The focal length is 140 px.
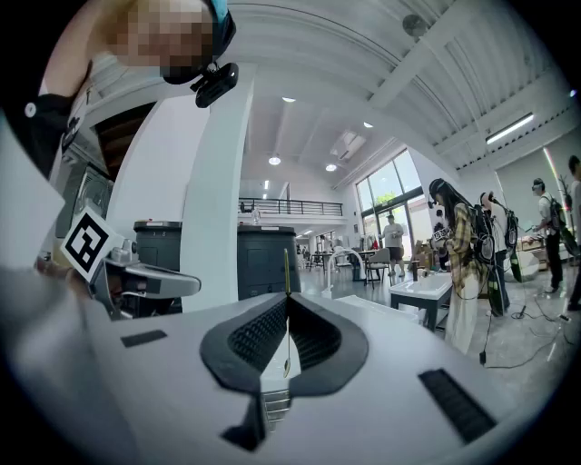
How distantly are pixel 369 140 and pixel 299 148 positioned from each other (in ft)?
9.48

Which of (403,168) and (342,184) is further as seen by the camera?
(342,184)

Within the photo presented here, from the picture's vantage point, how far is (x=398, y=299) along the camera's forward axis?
81.4cm

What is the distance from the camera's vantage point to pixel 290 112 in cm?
373.8

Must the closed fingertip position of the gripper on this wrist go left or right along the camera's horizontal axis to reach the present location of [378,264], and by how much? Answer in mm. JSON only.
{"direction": "right", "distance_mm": 1865}

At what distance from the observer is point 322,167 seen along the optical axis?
6523mm

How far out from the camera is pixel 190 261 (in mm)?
464

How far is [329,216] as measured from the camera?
256.14 inches

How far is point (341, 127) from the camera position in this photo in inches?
162.55

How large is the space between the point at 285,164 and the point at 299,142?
1.40 m

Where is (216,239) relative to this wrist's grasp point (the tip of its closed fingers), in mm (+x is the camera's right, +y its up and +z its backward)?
(-296, 2, -406)

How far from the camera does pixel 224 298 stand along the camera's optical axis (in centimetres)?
47.7

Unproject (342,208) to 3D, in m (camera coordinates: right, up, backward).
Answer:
(2.637, 0.938, -6.696)

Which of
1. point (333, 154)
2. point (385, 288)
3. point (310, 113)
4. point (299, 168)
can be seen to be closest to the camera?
point (385, 288)

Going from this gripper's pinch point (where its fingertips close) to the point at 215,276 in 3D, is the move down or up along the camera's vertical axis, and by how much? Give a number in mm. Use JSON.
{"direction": "down", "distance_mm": 144}

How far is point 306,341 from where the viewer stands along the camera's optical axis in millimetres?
77

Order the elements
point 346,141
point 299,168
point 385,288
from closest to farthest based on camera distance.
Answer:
point 385,288, point 346,141, point 299,168

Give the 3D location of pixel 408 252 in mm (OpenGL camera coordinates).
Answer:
(4118, -917, -3858)

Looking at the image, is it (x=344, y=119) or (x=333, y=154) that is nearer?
(x=344, y=119)

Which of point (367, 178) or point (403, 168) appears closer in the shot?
point (403, 168)

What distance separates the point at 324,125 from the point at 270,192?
3.67 m

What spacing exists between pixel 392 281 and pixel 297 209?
187.46 inches

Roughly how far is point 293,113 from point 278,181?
2.90 meters

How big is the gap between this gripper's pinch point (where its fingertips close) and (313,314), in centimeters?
3.9

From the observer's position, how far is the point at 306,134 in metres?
4.66

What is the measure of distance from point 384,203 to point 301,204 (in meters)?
3.57

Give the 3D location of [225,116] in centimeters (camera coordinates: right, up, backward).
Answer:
(-38.7, 65.1, -63.2)
